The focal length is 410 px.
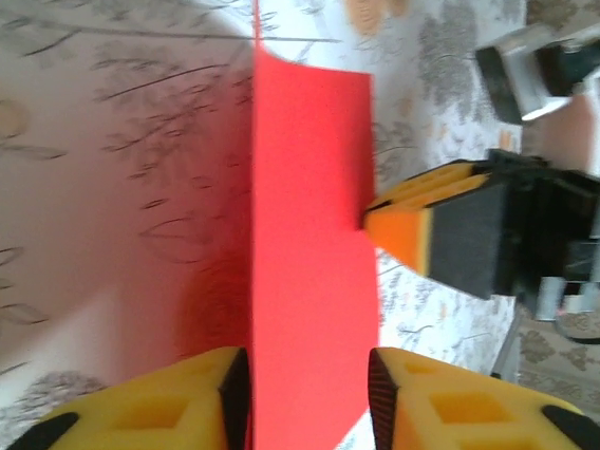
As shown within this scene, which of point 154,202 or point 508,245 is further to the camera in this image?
point 508,245

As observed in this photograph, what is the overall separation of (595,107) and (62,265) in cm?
21.5

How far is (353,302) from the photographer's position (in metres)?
0.23

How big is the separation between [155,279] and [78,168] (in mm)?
40

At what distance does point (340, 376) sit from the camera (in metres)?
0.22

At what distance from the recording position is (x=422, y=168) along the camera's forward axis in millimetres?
292

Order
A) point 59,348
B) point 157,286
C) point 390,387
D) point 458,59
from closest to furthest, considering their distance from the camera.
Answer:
1. point 390,387
2. point 59,348
3. point 157,286
4. point 458,59

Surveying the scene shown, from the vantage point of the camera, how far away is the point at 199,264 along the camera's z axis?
0.14m

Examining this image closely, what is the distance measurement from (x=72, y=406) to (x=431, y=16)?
1.012ft

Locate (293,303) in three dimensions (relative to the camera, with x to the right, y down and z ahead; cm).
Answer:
(-0.3, 3.4, 18.0)

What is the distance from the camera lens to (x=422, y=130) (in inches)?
11.26

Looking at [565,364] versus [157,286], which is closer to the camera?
[157,286]

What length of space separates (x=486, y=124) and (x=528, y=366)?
1.801 ft

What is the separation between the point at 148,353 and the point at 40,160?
63 mm

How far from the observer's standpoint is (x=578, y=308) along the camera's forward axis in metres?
0.18

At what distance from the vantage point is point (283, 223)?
0.17m

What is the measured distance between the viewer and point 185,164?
0.425 feet

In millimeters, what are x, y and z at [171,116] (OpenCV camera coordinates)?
(-39, -33, 124)

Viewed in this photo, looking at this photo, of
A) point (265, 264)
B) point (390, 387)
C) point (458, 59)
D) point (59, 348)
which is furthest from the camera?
point (458, 59)

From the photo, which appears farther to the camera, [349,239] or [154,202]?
[349,239]

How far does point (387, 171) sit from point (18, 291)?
198 mm

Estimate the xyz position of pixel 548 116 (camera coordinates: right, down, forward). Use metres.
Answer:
(0.127, -0.056, 0.207)

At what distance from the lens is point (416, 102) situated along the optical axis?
0.901 ft
